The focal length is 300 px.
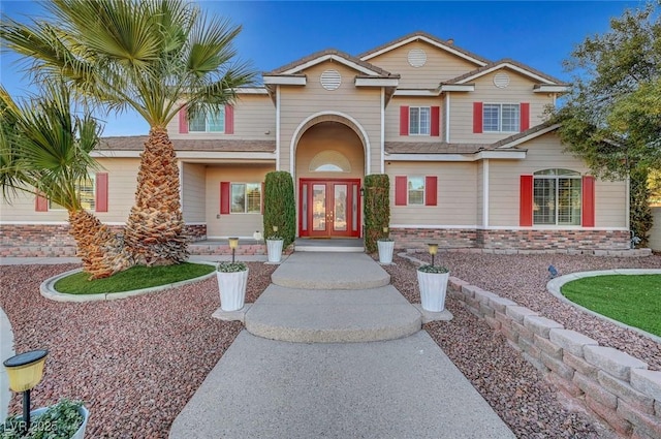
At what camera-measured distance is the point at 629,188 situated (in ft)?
36.8

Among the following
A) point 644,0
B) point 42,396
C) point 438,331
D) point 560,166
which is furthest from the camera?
point 560,166

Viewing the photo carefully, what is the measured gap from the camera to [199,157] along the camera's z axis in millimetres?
11484

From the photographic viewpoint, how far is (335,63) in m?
10.8

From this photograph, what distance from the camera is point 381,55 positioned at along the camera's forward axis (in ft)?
47.3

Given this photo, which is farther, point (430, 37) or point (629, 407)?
point (430, 37)

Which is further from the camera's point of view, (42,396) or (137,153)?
(137,153)

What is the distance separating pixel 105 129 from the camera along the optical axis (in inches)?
261

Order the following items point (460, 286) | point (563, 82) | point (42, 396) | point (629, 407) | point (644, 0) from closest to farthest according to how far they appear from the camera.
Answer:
1. point (629, 407)
2. point (42, 396)
3. point (460, 286)
4. point (644, 0)
5. point (563, 82)

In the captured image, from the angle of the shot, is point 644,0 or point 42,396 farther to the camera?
point 644,0

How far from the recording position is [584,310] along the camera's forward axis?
4.47 meters

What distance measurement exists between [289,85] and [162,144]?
5212 mm

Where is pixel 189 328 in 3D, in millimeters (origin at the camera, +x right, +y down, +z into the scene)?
(-2070, 1607, 4453)

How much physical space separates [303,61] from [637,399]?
37.1ft

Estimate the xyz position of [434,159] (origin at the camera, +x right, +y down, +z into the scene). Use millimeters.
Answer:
(4058, -2342, 11859)

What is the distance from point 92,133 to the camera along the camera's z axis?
6.38m

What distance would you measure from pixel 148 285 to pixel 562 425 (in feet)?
22.6

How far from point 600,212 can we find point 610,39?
18.9ft

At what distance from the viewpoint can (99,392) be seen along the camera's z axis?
10.0 ft

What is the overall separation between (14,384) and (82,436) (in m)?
0.55

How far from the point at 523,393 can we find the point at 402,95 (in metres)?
13.3

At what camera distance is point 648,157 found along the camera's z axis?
8.52 m

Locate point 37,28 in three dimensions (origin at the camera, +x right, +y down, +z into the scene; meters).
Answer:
(-5.39, -3.52, 5.58)
